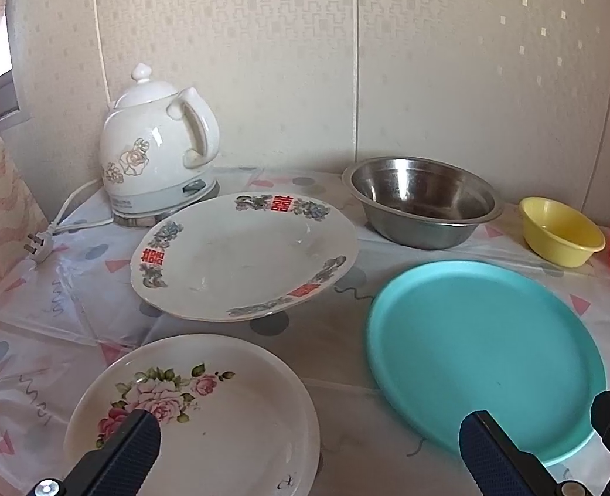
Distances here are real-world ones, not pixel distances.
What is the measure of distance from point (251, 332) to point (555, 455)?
23.0cm

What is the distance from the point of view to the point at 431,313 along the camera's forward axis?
272mm

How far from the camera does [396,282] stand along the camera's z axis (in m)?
0.291

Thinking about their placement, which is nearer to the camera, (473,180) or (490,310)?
(490,310)

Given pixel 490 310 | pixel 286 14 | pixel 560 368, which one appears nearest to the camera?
pixel 560 368

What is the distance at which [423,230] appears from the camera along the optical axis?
321 millimetres

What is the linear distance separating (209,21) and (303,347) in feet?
1.473

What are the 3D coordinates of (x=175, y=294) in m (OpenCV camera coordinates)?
(-0.103, 0.034, 0.272)

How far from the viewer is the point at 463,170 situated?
403 mm

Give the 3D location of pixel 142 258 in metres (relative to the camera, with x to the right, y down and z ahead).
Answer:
(-0.144, 0.006, 0.297)

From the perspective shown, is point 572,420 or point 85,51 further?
point 85,51

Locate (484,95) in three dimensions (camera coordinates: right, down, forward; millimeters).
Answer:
(240, -219, 421)

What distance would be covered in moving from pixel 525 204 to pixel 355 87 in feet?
0.866

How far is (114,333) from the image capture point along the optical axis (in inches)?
10.33

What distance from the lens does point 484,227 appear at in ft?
1.295

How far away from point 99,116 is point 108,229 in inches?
9.67

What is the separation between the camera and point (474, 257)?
1.122 ft

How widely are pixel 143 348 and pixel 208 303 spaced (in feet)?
0.248

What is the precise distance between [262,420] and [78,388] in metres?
0.147

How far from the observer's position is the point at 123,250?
369mm

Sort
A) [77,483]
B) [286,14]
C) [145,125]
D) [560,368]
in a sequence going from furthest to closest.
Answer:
[286,14] → [145,125] → [560,368] → [77,483]

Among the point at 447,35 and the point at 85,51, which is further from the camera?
the point at 85,51

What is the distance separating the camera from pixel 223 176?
522 millimetres
